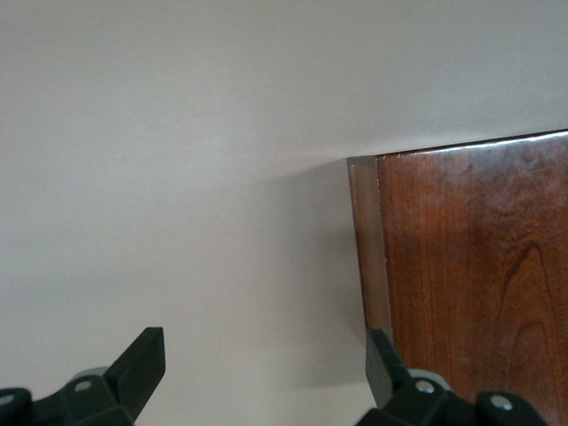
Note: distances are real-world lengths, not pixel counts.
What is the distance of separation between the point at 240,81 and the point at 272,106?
6.5 centimetres

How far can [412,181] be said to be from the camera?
0.36 m

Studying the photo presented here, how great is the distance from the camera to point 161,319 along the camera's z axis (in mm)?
620

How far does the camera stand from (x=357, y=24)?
0.54 metres

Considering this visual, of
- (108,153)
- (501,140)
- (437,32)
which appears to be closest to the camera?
(501,140)

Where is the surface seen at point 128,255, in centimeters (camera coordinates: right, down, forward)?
(-28.0, 6.8, 60.4)

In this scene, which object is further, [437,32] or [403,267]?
[437,32]

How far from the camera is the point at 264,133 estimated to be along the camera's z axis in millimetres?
565

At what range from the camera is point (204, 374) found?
634 millimetres

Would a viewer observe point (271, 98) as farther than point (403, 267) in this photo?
Yes

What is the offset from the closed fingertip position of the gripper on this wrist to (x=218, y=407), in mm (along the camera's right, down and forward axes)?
(-118, 298, 480)

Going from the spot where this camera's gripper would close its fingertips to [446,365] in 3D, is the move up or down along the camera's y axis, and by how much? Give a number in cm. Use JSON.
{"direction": "down", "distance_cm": 10.7}

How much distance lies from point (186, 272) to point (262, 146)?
0.26 m

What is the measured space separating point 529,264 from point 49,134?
72.0cm

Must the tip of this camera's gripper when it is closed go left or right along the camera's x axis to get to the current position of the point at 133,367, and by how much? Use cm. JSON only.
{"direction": "left", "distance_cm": 4.3}

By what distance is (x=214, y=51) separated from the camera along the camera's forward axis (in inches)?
21.55

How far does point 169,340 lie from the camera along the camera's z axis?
626 millimetres

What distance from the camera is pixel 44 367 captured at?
25.24 inches

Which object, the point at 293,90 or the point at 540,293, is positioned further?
the point at 293,90

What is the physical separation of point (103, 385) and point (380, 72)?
0.56 m

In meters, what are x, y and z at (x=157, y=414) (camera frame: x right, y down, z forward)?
(-0.246, 0.376, 0.649)

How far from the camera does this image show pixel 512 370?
388 mm

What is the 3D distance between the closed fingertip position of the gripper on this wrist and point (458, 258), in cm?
28.3

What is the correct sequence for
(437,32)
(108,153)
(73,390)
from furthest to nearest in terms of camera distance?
1. (108,153)
2. (437,32)
3. (73,390)

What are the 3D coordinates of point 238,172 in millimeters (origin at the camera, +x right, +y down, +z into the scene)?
(-81, -74, 576)

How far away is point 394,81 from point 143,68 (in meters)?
0.41

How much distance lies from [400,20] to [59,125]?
1.910 feet
